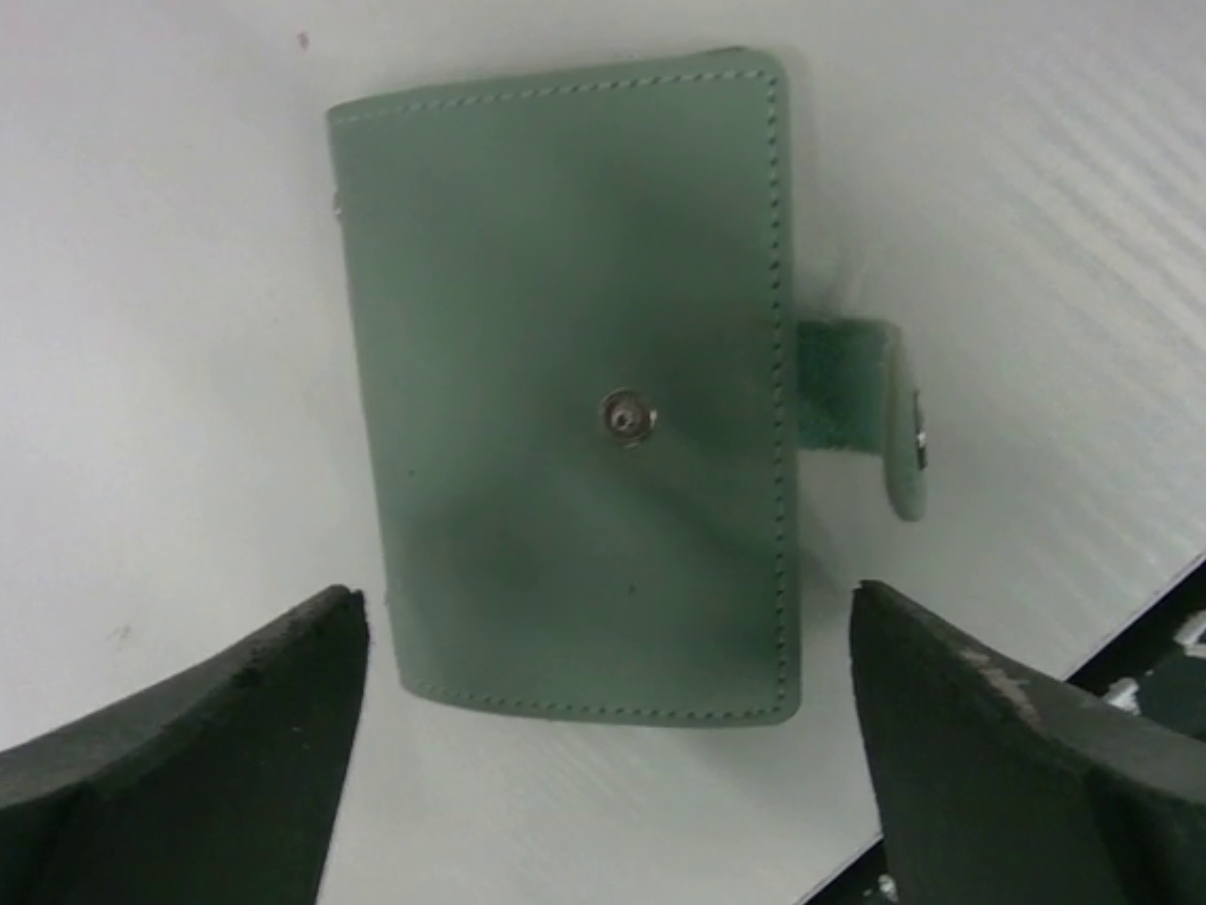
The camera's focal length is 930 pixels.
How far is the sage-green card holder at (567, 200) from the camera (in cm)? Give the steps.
Actual size ≈ 10.3 cm
Edge pixels: (598, 68), (679, 725)
Size in pixels = √((679 - 598)² + (725 - 68)²) = 662 px
Depth = focal length × actual size / size in pixels = 930 × 10.3 / 662 = 14.5 cm
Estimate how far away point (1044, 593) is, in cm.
14.6
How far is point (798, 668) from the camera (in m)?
0.148
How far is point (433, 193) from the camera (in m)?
0.147
